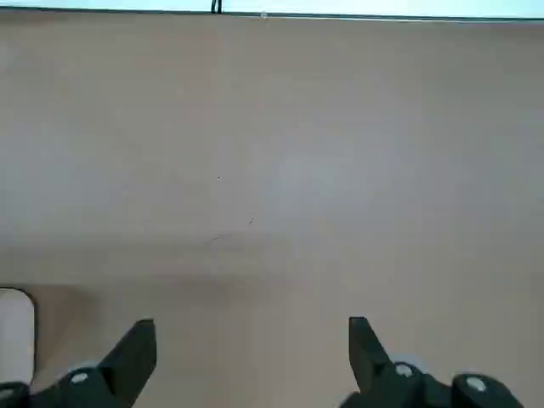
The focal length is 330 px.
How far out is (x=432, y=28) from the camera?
0.551 metres

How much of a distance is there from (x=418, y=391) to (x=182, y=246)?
0.492 m

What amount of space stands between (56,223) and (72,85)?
0.746 ft

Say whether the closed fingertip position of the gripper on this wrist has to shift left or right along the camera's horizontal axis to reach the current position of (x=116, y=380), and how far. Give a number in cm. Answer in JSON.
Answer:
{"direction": "left", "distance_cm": 4.3}

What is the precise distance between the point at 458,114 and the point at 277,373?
529 mm

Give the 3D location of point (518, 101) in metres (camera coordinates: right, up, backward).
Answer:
(0.414, 0.176, -0.552)

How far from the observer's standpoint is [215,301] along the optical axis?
1.787 feet

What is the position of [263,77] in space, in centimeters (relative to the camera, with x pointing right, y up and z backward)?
(-1.5, 20.9, -53.7)

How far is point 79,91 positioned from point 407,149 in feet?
1.789

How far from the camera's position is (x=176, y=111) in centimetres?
53.2

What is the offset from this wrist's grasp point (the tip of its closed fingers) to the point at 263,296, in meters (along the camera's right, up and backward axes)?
(-0.007, -0.096, -0.389)

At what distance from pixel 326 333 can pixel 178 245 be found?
0.286m

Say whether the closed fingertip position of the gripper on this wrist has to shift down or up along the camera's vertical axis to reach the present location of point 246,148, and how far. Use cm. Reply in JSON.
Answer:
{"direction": "up", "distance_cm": 14.7}

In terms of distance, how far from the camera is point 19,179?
53.6 centimetres

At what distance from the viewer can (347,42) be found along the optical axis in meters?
0.546

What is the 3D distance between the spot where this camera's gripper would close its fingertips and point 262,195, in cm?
38.9

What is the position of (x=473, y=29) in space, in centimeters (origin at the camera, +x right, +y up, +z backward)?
(34.1, 30.1, -55.7)

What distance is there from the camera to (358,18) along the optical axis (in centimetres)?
55.9

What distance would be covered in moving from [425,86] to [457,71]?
62 mm

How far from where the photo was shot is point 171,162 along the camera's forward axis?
0.536m

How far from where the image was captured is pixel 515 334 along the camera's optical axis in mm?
549

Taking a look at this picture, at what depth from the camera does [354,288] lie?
21.48 inches
